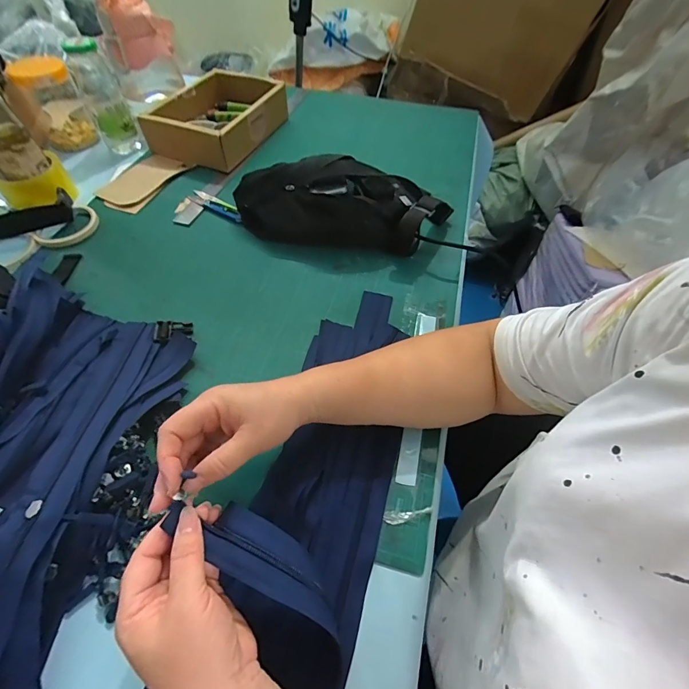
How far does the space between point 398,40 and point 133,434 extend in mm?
1584

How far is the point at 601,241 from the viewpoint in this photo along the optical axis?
101.2 cm

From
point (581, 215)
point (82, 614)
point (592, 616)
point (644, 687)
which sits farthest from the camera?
point (581, 215)

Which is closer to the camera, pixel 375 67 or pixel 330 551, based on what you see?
pixel 330 551

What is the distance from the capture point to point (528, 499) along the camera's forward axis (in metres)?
0.252

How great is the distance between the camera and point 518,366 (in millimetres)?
328

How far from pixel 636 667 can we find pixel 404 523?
17.8 centimetres

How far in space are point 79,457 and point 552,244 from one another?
1.275 meters

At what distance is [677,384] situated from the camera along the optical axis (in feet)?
0.688

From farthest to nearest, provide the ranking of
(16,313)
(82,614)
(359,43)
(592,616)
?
(359,43), (16,313), (82,614), (592,616)

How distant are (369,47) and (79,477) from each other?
176.1 centimetres

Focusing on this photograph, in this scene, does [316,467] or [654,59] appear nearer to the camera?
[316,467]

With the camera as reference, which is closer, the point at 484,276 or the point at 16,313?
the point at 16,313

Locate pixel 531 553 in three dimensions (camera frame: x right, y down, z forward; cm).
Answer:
(12.6, 14.0, 24.7)

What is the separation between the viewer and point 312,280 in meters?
0.505

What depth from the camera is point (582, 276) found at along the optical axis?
0.953 metres

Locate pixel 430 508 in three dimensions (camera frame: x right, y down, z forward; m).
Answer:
(0.079, 0.151, 0.338)

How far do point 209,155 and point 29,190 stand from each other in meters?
0.275

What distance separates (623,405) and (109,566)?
16.21 inches

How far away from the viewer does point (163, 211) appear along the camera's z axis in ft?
1.922

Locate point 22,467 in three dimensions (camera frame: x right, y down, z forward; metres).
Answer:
(-0.273, 0.104, 0.310)

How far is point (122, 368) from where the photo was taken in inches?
15.72

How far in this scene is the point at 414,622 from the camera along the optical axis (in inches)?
11.56
